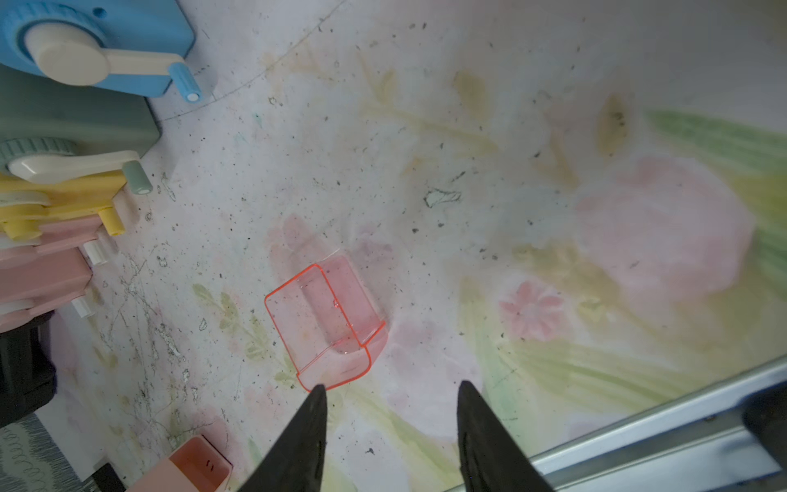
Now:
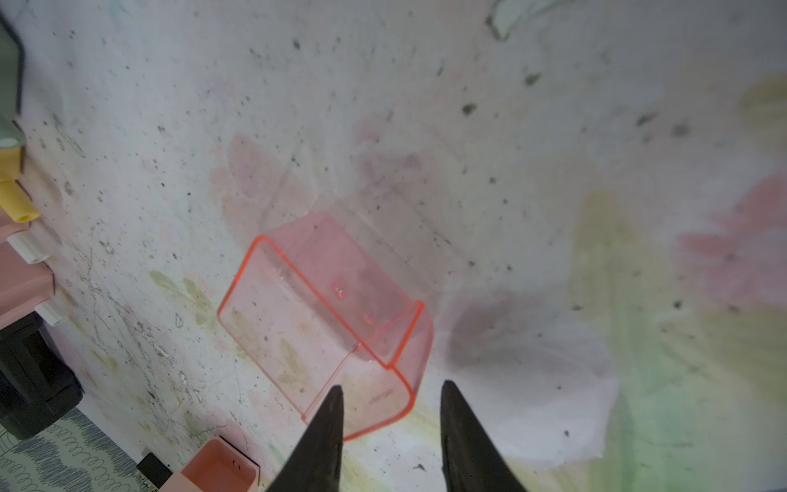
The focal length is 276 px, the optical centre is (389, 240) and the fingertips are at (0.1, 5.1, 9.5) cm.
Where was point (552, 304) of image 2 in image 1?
[450, 331]
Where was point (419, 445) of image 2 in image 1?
[372, 431]
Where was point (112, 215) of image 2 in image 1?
[179, 240]
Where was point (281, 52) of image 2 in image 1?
[330, 184]
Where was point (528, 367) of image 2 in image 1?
[439, 369]
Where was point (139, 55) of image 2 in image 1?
[244, 161]
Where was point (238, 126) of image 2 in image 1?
[295, 210]
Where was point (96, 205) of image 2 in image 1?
[168, 231]
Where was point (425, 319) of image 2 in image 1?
[384, 331]
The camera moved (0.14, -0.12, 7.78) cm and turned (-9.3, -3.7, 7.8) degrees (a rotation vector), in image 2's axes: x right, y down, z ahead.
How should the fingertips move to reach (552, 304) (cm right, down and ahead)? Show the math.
In image 1: (450, 331)
Lens distortion: small
With the camera's turn undone = (450, 331) rotated by (9.3, 3.7, -7.8) degrees = (475, 275)
Shift in x = 475 - 552 = -77 px
Pixels from centre = 475 - 389 = 86 px
Depth = (focal length × move right - pixels from centre × move ahead) / shift = (276 × 0.14 - 86 × 7.78) / (-77) = (38.64 - 669.08) / (-77) = -630.44 / (-77) = 8.2 cm
Right of the camera = (x - centre x) × depth / focal length = (552 - 389) × 8.2 / 276 = 4.8 cm
Down from the camera = (y - centre y) × depth / focal length = (304 - 240) × 8.2 / 276 = 1.9 cm
Offset = (right, down, depth) - fingertips = (4.8, 1.9, 8.2) - (0.1, 5.1, 9.5) = (4.7, -3.2, -1.3) cm
Between the fingers? no
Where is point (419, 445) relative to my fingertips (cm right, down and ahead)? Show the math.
In image 1: (372, 431)
Lens distortion: small
With the camera's turn undone = (372, 431) rotated by (9.3, 3.7, -7.8) degrees = (411, 371)
Shift in y = 371 - 445 = -74 px
Pixels from centre = 371 - 240 = 131 px
Depth = (focal length × move down - pixels from centre × move ahead) / shift = (276 × (-0.12) - 131 × 7.78) / (-74) = (-33.12 - 1019.18) / (-74) = -1052.3 / (-74) = 14.2 cm
Right of the camera ≈ 1.6 cm
Down from the camera ≈ 9.8 cm
Offset = (right, down, depth) - fingertips = (1.6, 9.8, 14.2) - (0.1, 5.1, 9.5) = (1.5, 4.7, 4.7) cm
Between the fingers? no
